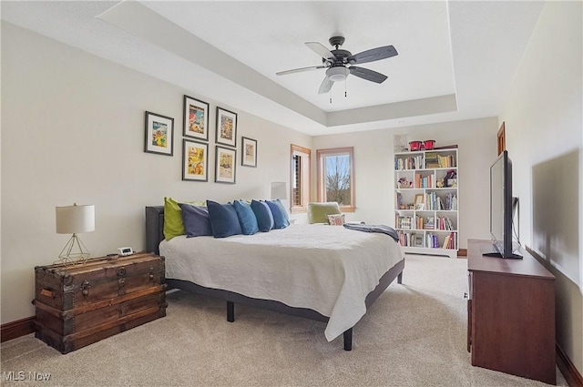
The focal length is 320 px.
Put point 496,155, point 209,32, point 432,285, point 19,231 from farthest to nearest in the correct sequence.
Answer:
point 496,155
point 432,285
point 209,32
point 19,231

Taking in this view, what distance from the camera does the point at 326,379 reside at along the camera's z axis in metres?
1.87

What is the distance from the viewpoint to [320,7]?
8.70 feet

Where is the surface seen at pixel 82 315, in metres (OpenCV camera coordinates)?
(-1.51, 0.88, 2.29)

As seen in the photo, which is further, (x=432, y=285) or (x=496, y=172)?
(x=432, y=285)

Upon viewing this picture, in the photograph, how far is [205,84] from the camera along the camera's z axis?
3.65m

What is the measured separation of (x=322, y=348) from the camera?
2.24 m

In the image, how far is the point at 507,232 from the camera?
2.20 m

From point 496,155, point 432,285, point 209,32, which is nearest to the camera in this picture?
point 209,32

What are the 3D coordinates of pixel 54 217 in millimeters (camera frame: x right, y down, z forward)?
(-1964, 196, 2623)

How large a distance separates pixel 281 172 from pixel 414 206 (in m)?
2.52

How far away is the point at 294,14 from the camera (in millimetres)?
2742

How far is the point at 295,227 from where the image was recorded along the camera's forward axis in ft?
13.9

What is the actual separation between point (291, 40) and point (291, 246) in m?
2.07

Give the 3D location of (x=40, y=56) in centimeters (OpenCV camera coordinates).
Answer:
(-203, -111, 256)

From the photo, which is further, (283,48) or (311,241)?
(283,48)

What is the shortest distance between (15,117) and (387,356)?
10.5ft

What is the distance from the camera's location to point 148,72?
3344 millimetres

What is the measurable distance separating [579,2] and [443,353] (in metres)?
2.20

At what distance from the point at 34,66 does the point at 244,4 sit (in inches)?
69.0

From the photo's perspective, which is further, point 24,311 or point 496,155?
point 496,155

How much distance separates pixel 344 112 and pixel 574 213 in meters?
4.41

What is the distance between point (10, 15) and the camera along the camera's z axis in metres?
2.31
